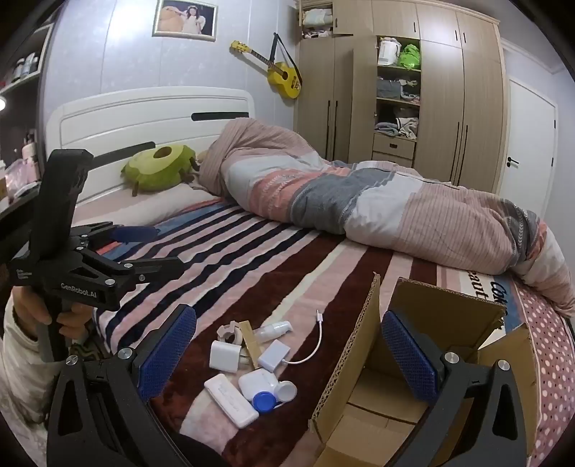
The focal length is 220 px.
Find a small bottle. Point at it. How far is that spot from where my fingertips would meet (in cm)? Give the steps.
Where the fingertips would meet: at (288, 306), depth ≈ 12.9 cm
Small bottle: at (273, 329), depth ≈ 33.3 cm
Ahead = object depth - fingertip depth = 33.3 - 12.9 = 20.4 cm
Right of the fingertips ≈ -2.2 cm
Down from the fingertips ≈ 9.7 cm
Distance = √(ahead² + right² + down²) = √(20.4² + (-2.2)² + 9.7²) = 22.7 cm
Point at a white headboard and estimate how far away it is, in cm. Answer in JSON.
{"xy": [155, 115], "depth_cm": 89.1}
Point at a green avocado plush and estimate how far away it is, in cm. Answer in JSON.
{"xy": [158, 167], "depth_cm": 74.1}
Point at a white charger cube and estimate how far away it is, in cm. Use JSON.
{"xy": [225, 356], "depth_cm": 27.8}
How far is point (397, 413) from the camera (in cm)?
20.8
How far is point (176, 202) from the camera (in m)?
0.75
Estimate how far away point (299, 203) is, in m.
0.65
